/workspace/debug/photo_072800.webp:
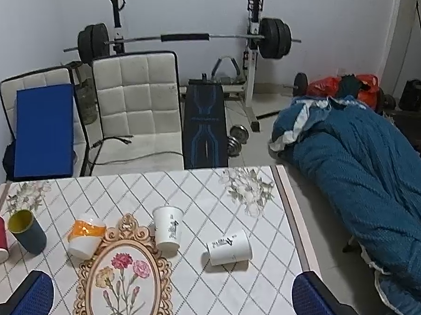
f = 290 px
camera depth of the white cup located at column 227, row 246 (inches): 24
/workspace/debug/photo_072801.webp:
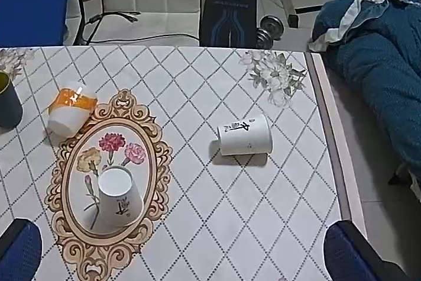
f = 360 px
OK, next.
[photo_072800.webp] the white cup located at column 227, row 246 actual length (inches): 4
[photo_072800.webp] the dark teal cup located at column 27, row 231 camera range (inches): 24
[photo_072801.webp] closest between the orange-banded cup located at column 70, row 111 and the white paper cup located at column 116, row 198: white paper cup
